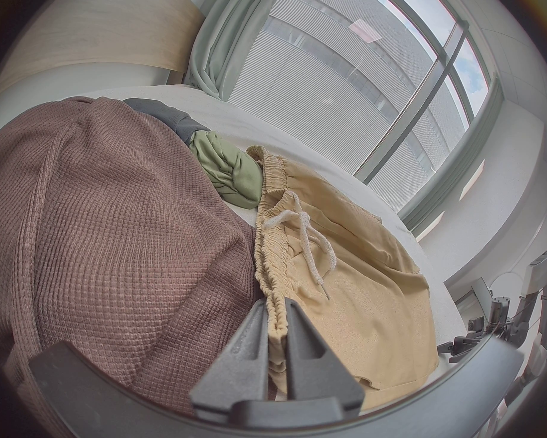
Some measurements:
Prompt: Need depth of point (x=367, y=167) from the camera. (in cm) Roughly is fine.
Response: approx. 125 cm

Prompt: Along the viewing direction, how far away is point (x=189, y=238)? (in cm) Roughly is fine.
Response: approx. 8 cm

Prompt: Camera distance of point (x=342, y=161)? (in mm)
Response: approx. 1269 mm

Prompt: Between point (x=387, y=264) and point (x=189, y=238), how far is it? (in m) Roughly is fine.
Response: approx. 0.29 m

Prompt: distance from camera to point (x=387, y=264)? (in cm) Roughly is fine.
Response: approx. 22 cm

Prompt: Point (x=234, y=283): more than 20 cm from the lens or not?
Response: no

